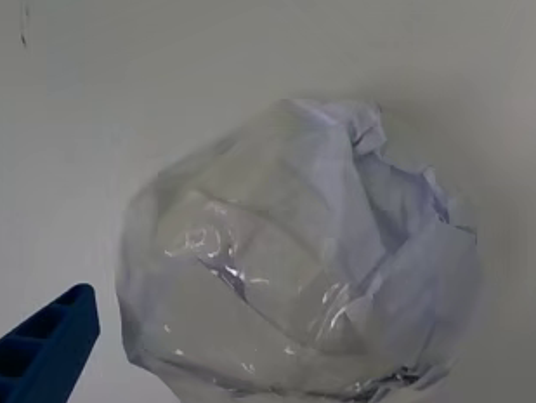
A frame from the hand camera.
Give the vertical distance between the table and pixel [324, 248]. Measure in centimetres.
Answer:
6.8 cm
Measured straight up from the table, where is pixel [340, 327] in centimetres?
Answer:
6.7 cm
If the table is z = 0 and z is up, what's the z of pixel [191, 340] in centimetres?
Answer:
6.1 cm
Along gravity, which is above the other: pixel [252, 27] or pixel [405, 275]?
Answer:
pixel [405, 275]
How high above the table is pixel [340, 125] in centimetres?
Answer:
5.8 cm
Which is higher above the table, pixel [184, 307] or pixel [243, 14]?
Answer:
pixel [184, 307]
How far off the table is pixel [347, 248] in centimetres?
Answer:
6.7 cm
